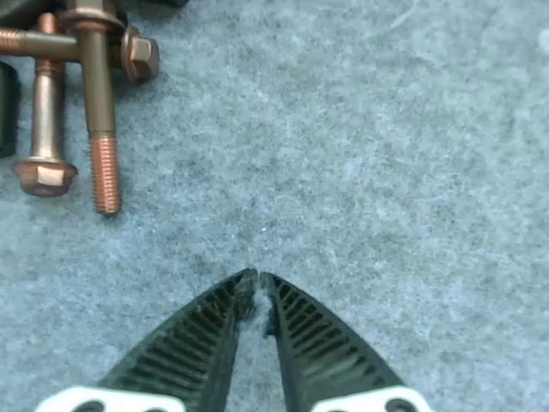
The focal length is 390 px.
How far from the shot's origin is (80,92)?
152 mm

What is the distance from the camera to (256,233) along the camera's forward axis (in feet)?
0.455

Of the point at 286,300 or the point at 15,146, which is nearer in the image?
the point at 286,300

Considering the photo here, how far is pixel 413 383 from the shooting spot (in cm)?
12.8

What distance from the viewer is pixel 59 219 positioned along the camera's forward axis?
5.69 inches

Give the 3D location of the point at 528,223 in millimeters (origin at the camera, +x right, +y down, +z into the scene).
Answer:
(83, 6, 133)

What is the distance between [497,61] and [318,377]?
0.423 feet

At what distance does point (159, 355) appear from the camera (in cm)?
8.8

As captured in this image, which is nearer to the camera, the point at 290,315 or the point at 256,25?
the point at 290,315

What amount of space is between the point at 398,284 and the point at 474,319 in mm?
27

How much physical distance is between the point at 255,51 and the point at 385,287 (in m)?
0.100

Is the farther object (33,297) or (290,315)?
(33,297)

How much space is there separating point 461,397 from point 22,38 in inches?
7.82

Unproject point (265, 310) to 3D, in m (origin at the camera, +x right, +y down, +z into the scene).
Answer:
(-0.006, 0.034, 0.126)

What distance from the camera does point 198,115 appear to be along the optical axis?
147 millimetres

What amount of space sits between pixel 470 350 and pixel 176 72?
0.145 metres

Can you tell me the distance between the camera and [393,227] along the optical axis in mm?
136

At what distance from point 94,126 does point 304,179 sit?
0.076 m

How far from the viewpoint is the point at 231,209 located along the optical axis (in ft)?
0.462

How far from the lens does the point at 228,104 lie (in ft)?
0.482

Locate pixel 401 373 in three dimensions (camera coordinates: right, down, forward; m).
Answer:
(0.038, 0.055, 0.129)
